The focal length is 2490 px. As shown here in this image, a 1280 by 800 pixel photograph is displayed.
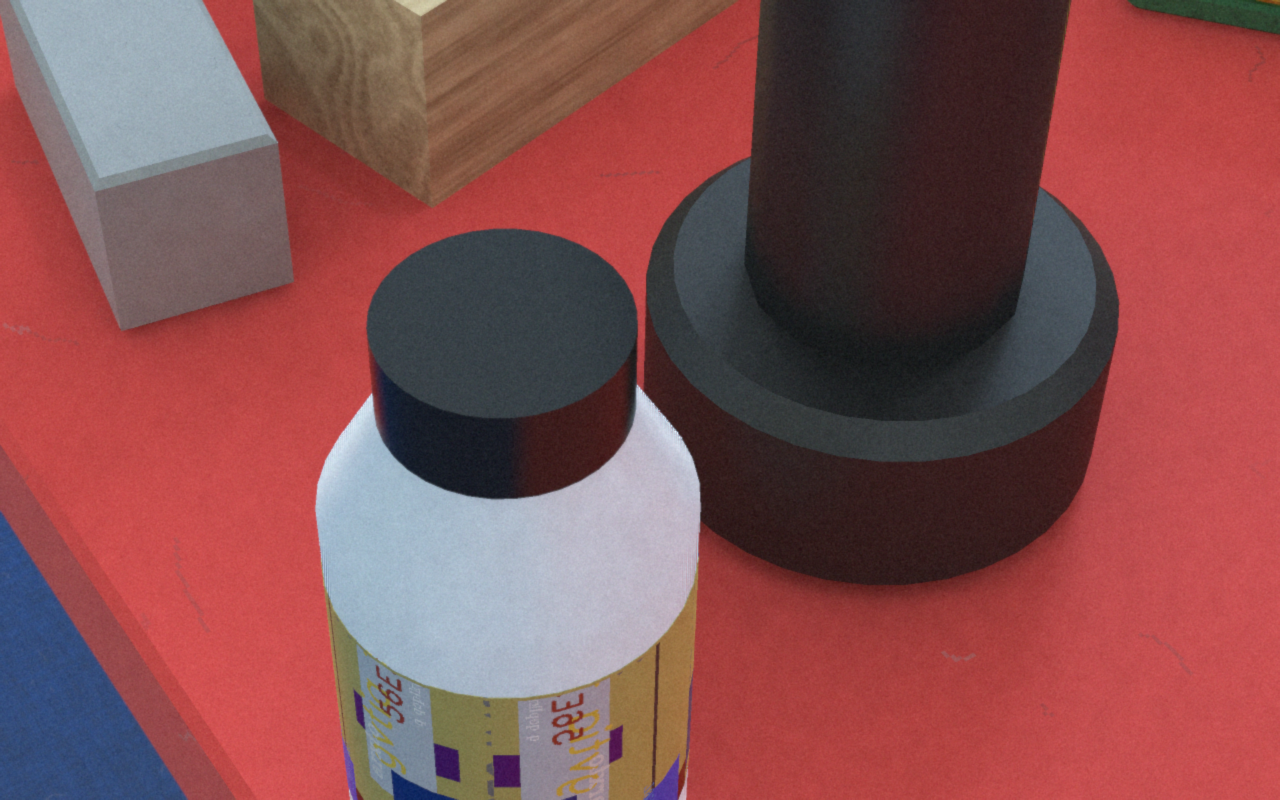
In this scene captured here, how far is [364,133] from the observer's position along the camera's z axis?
432 mm

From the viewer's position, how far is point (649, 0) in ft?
1.471

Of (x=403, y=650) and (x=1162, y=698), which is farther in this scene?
(x=1162, y=698)

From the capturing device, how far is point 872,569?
36.5cm

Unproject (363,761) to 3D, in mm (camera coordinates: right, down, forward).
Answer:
(-35, 45, 312)

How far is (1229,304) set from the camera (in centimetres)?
41.6

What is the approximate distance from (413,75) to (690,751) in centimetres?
12.7

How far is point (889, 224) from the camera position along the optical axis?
1.103 ft

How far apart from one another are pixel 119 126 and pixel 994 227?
14.2cm

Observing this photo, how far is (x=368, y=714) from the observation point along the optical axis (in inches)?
11.88

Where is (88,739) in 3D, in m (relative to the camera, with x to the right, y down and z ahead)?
(-0.267, 0.164, 1.205)

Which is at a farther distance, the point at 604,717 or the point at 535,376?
the point at 604,717

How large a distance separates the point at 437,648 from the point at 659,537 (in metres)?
0.028

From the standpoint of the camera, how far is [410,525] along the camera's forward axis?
279mm

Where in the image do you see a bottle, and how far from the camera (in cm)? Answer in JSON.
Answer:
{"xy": [510, 538], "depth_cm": 27.6}

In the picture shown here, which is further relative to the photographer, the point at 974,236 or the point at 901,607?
the point at 901,607

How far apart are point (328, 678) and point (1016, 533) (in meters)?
0.103

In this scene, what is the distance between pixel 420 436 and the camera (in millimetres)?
271
